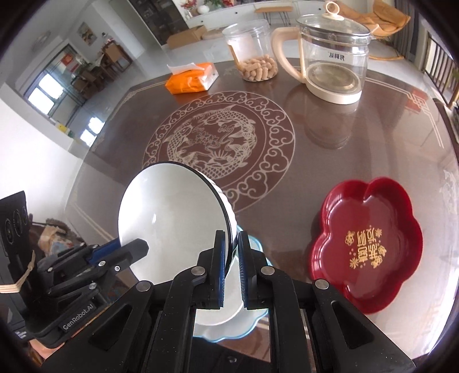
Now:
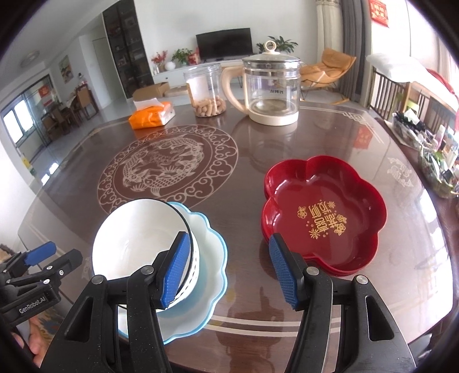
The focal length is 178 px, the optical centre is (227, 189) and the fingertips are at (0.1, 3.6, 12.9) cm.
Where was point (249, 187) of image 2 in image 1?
[304, 189]
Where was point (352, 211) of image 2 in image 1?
[394, 244]
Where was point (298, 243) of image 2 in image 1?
[337, 271]
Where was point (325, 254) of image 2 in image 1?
[355, 285]
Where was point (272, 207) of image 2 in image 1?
[323, 231]
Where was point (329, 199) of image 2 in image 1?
[378, 226]
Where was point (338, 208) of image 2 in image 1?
[383, 237]
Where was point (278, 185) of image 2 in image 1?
[335, 204]
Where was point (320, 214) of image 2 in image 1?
[365, 242]
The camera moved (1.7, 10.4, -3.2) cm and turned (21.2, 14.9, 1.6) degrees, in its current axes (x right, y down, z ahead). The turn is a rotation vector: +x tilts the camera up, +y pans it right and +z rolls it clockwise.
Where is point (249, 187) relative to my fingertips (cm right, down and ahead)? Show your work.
Same point in image 1: (304, 189)
Lens distortion: small
Without the rotation = (304, 189) rotated by (-21.2, -14.9, -1.6) degrees = (257, 254)
Shift in y = 254 - 187 = 67 px
Pixels from centre = 254 - 189 = 65 px
Depth = (focal length * move down - pixels from centre * move ahead) / shift = (178 * 10.4 - 65 * (-3.2)) / 67 = (1851.2 - (-208)) / 67 = 2059.2 / 67 = 30.7 cm
Right of the camera ~ 3.9 cm
Down from the camera ~ -0.5 cm
From the fingertips = (right, down, depth) - fingertips = (3.9, -0.5, 30.7) - (0.1, 3.6, 12.9) = (3.8, -4.1, 17.8) cm
Between the fingers? no
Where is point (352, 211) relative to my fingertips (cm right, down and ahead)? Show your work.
Same point in image 1: (394, 244)
Lens distortion: too large to triangulate
Estimated depth ~ 21.0 cm
Right of the camera ~ 18.4 cm
Down from the camera ~ 3.1 cm
From the fingertips = (right, down, depth) - fingertips = (18.4, 3.1, 21.0) - (0.1, 3.6, 12.9) = (18.3, -0.5, 8.1) cm
Between the fingers? no
